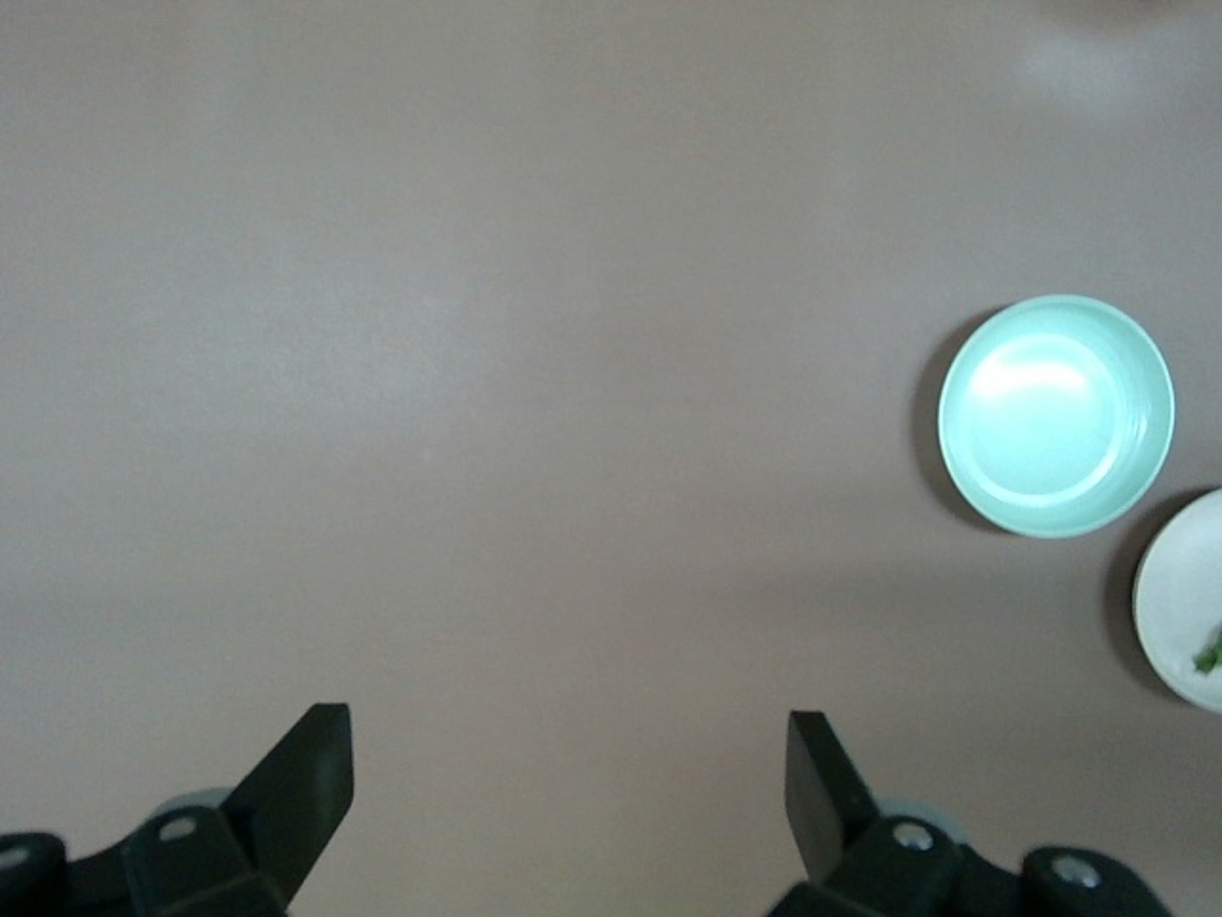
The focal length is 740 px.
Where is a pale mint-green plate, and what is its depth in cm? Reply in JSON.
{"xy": [1058, 396], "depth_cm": 62.5}
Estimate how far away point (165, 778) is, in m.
0.648
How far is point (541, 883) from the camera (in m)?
0.661
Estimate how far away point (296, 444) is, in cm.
62.6
